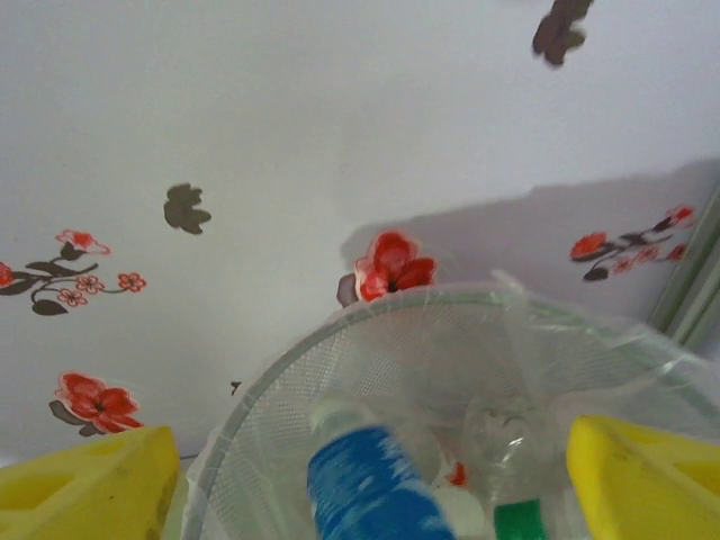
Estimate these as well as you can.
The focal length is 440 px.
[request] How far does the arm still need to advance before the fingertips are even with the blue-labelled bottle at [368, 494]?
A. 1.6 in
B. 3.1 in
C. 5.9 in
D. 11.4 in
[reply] B
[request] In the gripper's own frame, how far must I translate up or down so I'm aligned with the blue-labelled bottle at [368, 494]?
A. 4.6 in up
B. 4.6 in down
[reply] B
